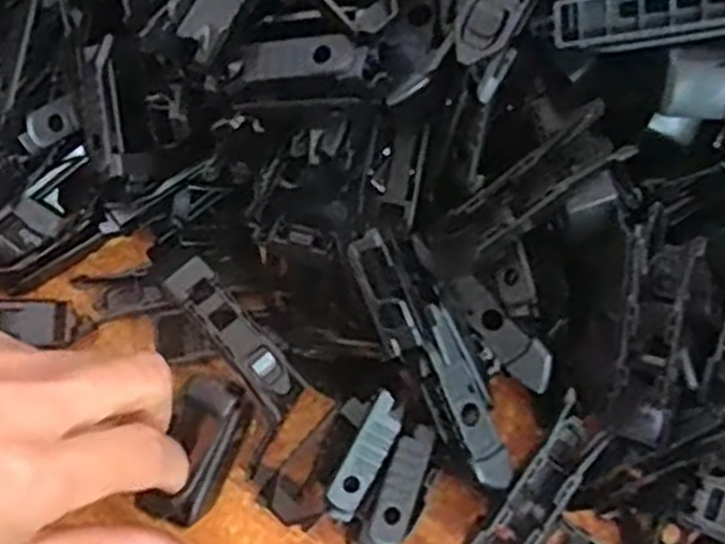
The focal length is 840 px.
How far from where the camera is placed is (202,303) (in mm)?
282

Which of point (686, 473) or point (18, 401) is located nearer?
point (18, 401)

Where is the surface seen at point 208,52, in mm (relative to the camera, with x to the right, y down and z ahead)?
(-45, -64, 242)

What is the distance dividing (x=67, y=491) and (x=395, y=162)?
146 millimetres

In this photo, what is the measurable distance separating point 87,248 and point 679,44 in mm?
209

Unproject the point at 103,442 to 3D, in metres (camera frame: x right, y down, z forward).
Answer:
(-0.074, 0.049, 0.238)

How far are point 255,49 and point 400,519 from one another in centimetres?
15.5

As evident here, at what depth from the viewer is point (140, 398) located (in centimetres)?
25.2

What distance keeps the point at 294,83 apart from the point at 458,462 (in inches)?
5.30

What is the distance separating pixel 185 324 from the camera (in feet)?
0.98

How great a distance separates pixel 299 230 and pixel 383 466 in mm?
83

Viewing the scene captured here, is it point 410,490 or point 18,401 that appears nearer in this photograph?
point 18,401

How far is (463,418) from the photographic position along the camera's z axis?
10.73 inches

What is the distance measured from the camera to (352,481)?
10.94 inches

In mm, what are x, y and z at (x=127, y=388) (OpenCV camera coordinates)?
(-70, 34, 246)

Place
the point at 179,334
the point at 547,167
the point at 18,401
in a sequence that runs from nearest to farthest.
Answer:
the point at 18,401 < the point at 547,167 < the point at 179,334

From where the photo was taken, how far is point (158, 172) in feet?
0.93

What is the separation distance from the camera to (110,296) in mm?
302

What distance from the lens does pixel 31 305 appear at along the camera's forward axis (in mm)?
300

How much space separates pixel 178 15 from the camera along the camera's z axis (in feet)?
0.77

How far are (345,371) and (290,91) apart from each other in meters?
0.10

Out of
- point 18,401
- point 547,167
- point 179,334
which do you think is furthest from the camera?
point 179,334

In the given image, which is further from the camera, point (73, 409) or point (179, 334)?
point (179, 334)
